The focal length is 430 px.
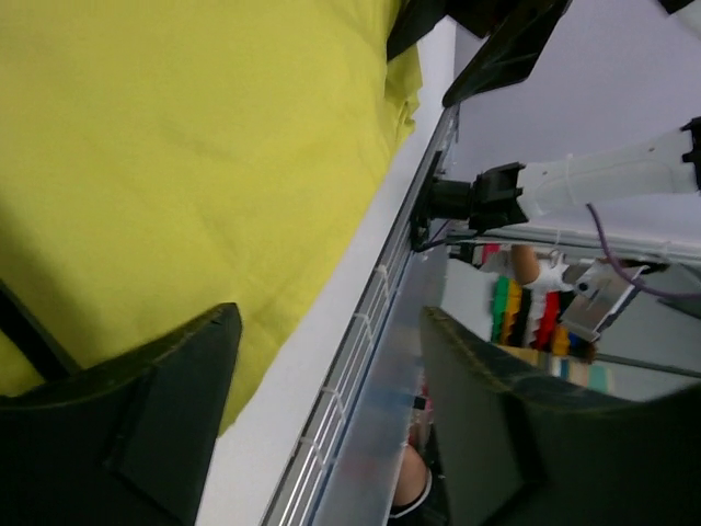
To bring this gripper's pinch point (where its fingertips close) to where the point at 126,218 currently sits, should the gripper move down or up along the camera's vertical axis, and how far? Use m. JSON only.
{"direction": "up", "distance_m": 0.033}

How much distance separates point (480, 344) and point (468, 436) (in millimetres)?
24

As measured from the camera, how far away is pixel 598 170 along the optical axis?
52.6 centimetres

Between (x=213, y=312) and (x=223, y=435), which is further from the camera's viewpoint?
(x=223, y=435)

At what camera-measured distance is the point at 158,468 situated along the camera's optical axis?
0.088m

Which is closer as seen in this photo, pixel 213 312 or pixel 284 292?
pixel 213 312

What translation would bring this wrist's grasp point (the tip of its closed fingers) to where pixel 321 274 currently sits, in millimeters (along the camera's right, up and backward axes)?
(-9, 11, -159)

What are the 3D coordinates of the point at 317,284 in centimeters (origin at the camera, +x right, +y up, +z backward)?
(-1.8, -1.2, -30.2)

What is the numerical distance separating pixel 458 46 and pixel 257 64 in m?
0.713

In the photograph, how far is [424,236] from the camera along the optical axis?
2.081 feet

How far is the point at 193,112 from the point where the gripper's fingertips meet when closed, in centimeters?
9.2

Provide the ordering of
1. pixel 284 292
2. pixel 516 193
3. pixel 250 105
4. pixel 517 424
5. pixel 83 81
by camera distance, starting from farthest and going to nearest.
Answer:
pixel 516 193, pixel 284 292, pixel 250 105, pixel 83 81, pixel 517 424

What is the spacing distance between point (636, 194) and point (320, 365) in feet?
1.470

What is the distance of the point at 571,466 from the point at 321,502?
39.5cm

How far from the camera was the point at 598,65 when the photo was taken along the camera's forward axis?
2.413 feet

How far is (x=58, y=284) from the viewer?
120 mm

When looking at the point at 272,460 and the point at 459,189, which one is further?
the point at 459,189

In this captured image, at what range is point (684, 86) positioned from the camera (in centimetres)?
71.2

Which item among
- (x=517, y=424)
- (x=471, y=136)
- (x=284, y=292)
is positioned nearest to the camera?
(x=517, y=424)

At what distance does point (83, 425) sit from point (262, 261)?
16.5cm

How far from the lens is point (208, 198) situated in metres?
0.180

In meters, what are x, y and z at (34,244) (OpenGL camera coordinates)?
(-0.081, 0.006, -0.112)

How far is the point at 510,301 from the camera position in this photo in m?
2.697

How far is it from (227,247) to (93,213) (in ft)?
0.241

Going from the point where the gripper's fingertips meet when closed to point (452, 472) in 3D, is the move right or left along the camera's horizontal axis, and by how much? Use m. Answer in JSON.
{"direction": "right", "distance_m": 0.031}

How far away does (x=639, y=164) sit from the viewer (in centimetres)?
49.6

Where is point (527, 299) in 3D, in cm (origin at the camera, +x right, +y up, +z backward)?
(117.2, -20.6, -271.1)
